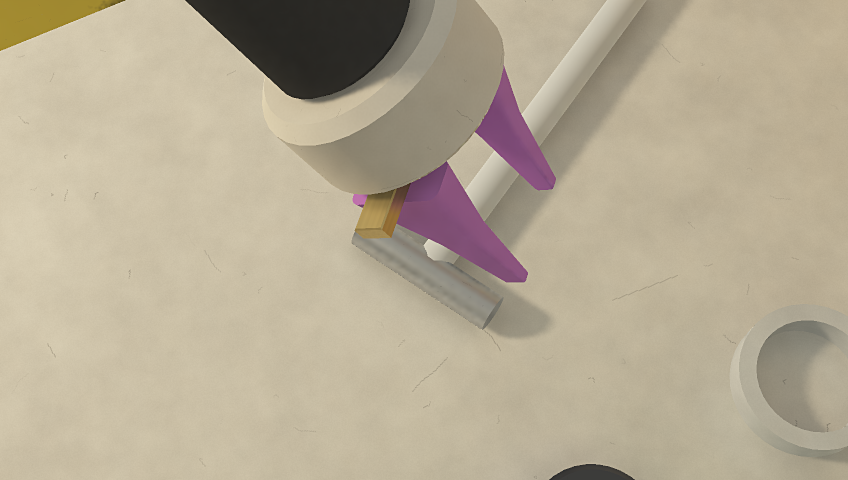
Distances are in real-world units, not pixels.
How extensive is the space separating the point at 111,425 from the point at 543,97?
0.379 m

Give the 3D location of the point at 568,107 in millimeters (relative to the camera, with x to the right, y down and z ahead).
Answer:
(108, -99, 837)

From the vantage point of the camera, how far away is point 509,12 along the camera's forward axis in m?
0.868

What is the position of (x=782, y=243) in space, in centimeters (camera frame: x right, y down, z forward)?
(25.6, 0.2, 79.8)

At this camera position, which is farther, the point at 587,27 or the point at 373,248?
the point at 587,27

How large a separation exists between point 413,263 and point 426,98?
44.2 cm

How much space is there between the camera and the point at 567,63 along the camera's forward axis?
82.3 cm

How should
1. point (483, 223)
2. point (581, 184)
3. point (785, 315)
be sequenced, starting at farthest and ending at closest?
point (581, 184) → point (785, 315) → point (483, 223)

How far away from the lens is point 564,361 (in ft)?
2.510

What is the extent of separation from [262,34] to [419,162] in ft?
0.202

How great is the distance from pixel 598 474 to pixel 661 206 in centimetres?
21.1

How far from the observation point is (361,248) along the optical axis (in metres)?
0.779

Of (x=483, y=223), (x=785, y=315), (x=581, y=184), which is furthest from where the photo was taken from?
(x=581, y=184)

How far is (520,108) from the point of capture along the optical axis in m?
0.837

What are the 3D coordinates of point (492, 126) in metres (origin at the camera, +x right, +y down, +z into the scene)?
(0.025, -0.041, 0.403)

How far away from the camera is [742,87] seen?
33.24 inches

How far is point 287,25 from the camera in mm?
308

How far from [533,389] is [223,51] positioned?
348mm

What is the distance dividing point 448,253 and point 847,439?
0.287 metres

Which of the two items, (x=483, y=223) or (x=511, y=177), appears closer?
(x=483, y=223)

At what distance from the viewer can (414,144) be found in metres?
0.333

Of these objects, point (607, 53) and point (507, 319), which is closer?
point (507, 319)

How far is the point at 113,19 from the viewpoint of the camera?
86.4 cm
